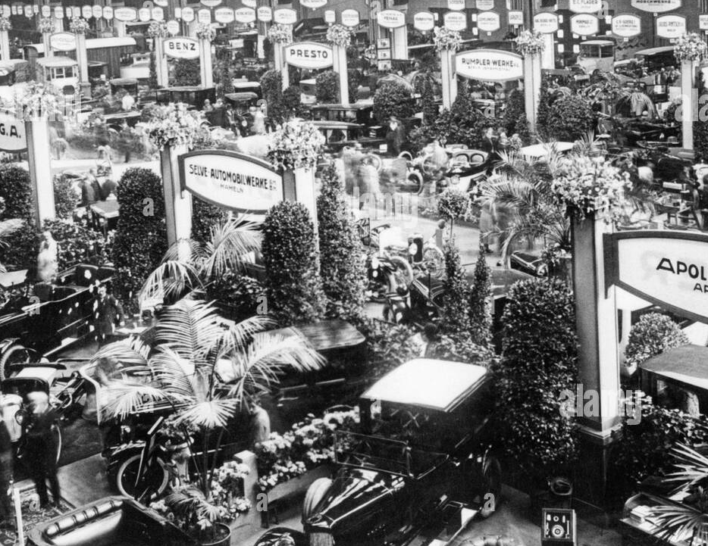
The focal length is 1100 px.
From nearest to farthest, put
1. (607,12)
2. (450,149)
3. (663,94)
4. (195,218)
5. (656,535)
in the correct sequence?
(656,535) → (195,218) → (450,149) → (663,94) → (607,12)

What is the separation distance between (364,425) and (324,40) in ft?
50.9

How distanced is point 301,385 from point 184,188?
309 centimetres

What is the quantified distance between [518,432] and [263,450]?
6.64 feet

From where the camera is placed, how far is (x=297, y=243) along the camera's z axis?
1011cm

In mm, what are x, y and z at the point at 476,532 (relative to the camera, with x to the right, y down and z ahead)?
(869, 1843, 7860)

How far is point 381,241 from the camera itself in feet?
39.1

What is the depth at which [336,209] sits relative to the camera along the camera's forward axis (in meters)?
10.5

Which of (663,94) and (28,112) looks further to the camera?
(663,94)

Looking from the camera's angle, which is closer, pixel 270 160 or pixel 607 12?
pixel 270 160

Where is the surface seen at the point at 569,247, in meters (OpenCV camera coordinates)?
(1.89, -0.23, 9.63)

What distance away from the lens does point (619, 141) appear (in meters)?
15.2

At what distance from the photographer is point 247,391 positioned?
9.03 metres

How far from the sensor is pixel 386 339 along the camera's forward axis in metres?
9.74

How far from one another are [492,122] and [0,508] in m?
10.1

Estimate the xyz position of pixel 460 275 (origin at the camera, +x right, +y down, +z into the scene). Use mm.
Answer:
(936, 20, 9682)

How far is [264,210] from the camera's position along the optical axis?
35.3 feet

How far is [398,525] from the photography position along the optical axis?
776 cm

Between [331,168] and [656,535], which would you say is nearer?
[656,535]

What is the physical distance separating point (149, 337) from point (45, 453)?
5.23ft

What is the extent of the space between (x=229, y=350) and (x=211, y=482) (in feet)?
4.16

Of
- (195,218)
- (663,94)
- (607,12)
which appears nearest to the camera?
(195,218)

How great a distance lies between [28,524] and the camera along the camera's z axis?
8498 millimetres
